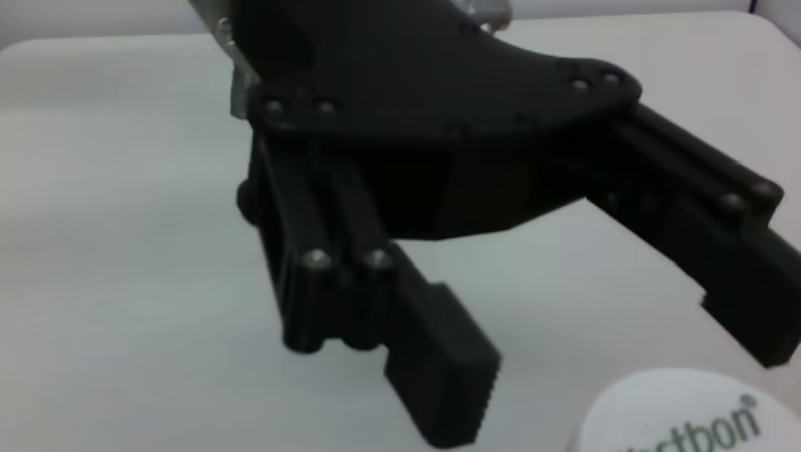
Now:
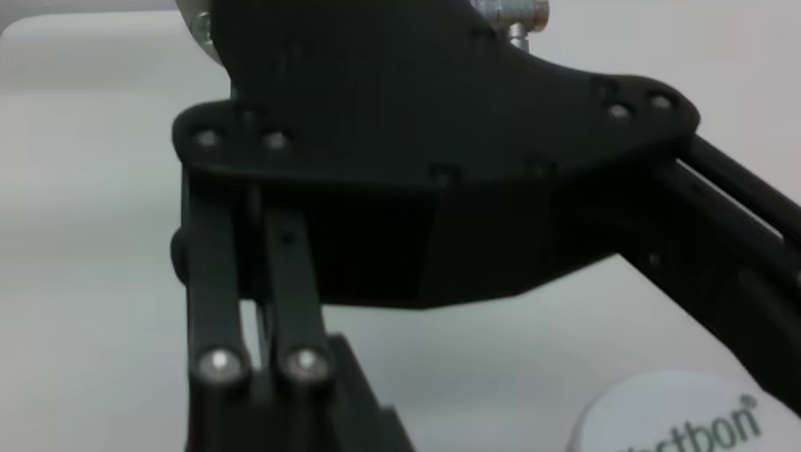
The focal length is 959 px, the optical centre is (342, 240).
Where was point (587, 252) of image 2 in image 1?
moved
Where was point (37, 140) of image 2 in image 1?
[32, 157]
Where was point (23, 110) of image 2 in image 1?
[18, 128]
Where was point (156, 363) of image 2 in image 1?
[150, 366]
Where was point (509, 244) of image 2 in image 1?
moved
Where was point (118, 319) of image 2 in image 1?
[113, 325]
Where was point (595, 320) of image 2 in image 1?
[566, 324]
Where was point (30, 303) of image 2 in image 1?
[28, 310]
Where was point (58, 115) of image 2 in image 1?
[52, 133]
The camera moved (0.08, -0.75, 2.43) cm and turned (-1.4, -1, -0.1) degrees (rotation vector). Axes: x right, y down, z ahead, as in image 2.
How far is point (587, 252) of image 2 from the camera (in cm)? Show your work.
Match in image 1: it moved, so can't triangulate
Depth: about 18.7 cm
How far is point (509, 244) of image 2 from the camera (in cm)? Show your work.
Match in image 1: it moved, so can't triangulate
Depth: about 17.5 cm
